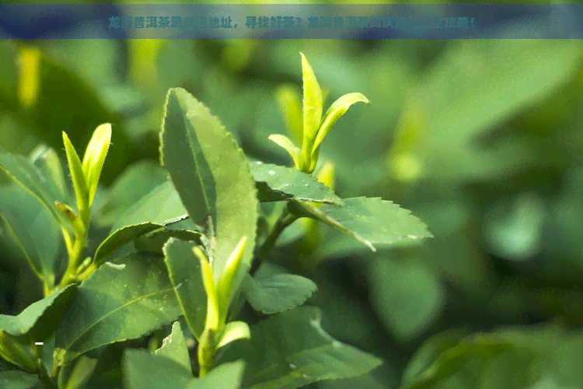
1. How far does the dark green mature leaf at x=210, y=175 sit from the pale green sprout at x=83, y=193? Use m.
0.036
2. Camera distance of the dark green mature leaf at x=210, y=175? Use m.
0.248
3. Estimate depth: the pale green sprout at x=83, y=193. Use m.
0.258
4. From where the camera is, is the spot at pixel x=229, y=237 the more distant one compared to the spot at pixel x=113, y=201?
No
